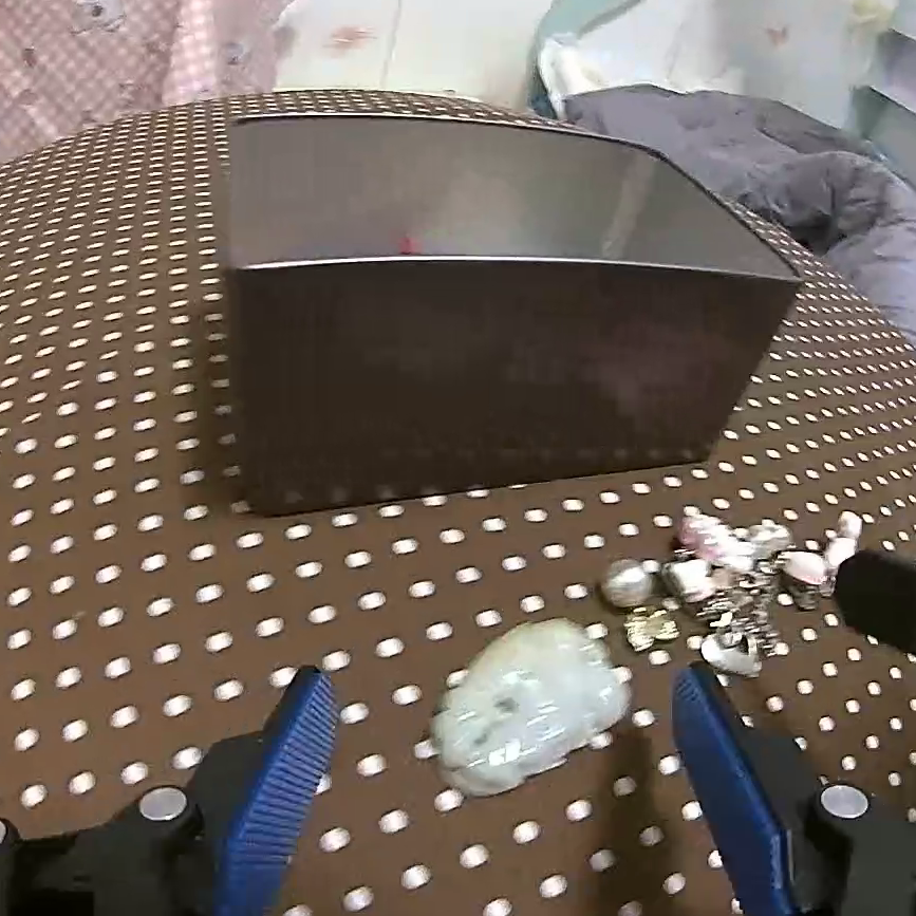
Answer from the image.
Suppose the length of the pale green pendant minus the length of the dark box at (490, 313) came out above zero. Must something have gone wrong?
yes

If one were laid flat on top of the other, which could completely hide the other from above, the dark box at (490, 313) or the pale green pendant?
the dark box

